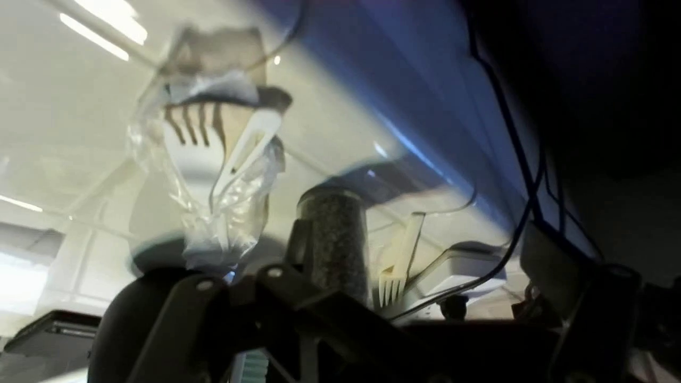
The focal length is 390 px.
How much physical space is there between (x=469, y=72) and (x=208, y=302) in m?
0.374

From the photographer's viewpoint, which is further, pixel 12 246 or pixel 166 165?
pixel 12 246

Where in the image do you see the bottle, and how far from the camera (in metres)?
(341, 234), 0.208 metres

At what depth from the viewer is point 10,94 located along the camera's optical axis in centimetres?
15.4

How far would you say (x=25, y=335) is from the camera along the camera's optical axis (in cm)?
40.5

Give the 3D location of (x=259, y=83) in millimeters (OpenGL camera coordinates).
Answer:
(-33, 43, -155)

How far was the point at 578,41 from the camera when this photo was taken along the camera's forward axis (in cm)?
50.8

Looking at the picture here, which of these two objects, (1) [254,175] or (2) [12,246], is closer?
(1) [254,175]

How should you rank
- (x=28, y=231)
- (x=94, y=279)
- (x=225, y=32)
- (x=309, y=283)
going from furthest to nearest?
1. (x=94, y=279)
2. (x=28, y=231)
3. (x=225, y=32)
4. (x=309, y=283)

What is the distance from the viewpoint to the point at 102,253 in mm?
280

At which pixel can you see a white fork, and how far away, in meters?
(197,164), 0.187 meters

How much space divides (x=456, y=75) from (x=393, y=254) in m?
0.175

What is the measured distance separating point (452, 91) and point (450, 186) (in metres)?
0.115

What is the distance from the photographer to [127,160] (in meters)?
0.193

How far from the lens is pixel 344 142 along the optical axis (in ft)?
0.628

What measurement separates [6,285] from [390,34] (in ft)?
1.150

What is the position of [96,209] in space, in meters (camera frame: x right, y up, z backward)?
(-0.145, -0.010, -0.230)

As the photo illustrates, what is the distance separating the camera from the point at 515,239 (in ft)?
0.938

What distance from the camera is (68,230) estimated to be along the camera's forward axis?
248 mm
